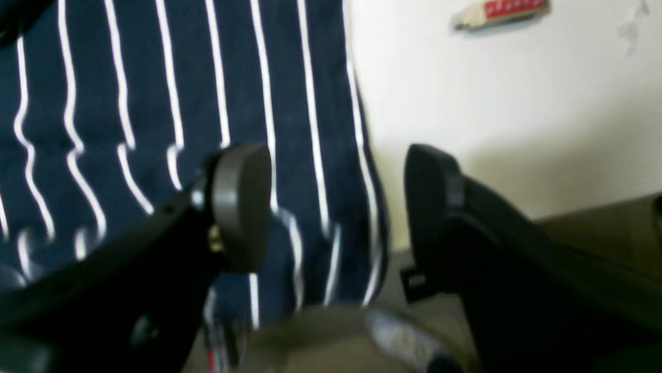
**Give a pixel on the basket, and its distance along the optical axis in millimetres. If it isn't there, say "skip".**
skip

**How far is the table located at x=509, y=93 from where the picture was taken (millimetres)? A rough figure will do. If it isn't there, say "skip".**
200

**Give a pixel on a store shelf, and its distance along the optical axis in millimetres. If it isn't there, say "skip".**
skip

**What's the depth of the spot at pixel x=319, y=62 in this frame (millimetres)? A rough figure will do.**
198

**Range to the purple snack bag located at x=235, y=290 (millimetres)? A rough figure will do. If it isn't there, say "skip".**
skip

